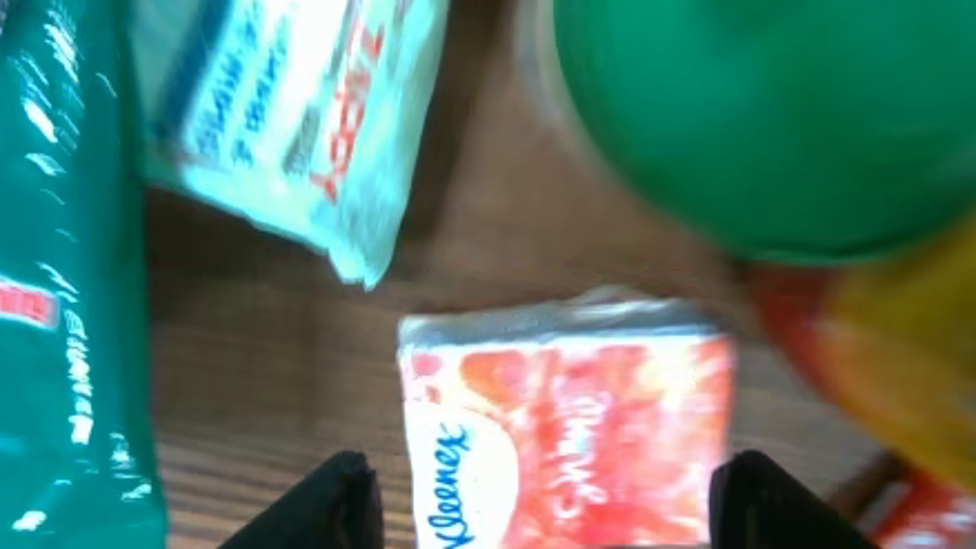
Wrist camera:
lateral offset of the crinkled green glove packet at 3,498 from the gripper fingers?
left 9.5 cm
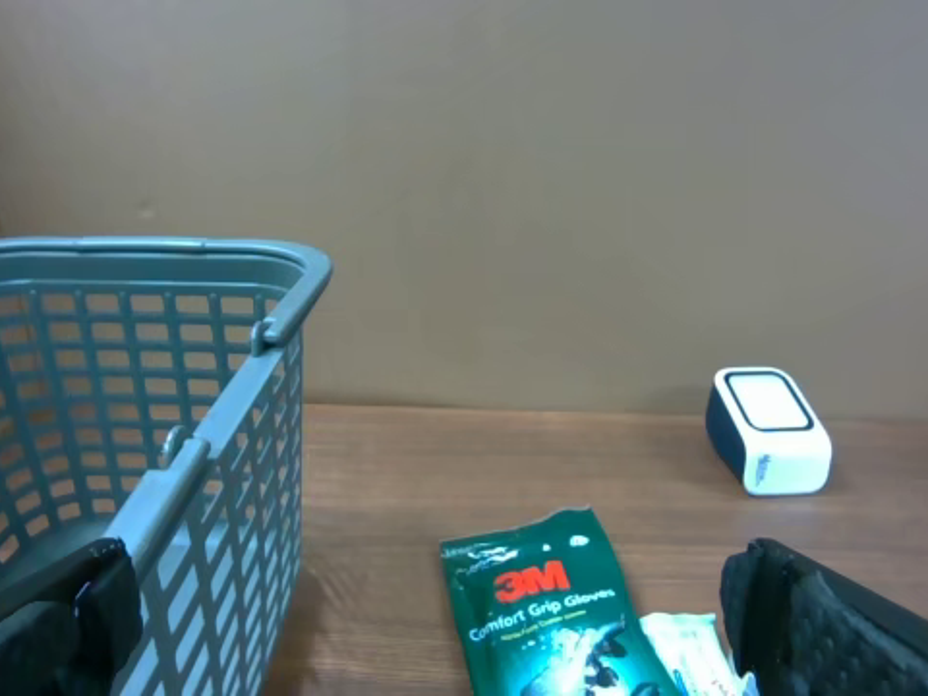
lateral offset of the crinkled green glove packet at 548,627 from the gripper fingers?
right 7.7 cm
